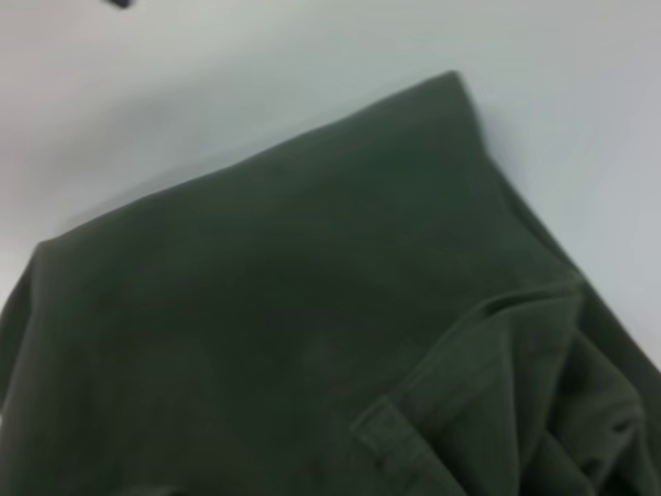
The depth of the spot at column 69, row 155 is 33 centimeters.
The spot at column 628, row 136 lies at roughly 33 centimeters from the camera.
In the depth comparison of the spot at column 635, row 239 and the spot at column 225, row 34, the closer one is the spot at column 635, row 239.
The spot at column 551, row 143 is at a depth of 33 centimeters.
